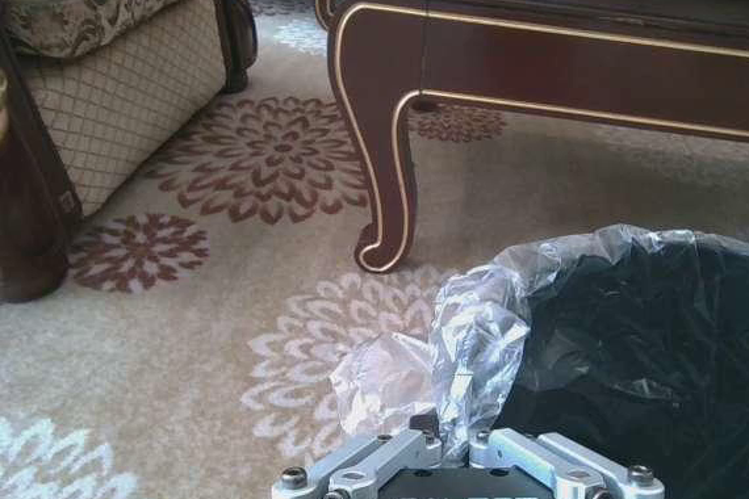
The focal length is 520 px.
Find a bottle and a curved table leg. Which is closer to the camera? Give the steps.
Bottle: pixel (33, 258), depth ≈ 73.1 cm
Curved table leg: pixel (375, 42), depth ≈ 63.4 cm
Compare the depths: 63.4 < 73.1
Closer to the camera: curved table leg
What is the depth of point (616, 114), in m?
0.663
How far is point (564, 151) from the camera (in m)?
1.286
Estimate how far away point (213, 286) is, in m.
0.826
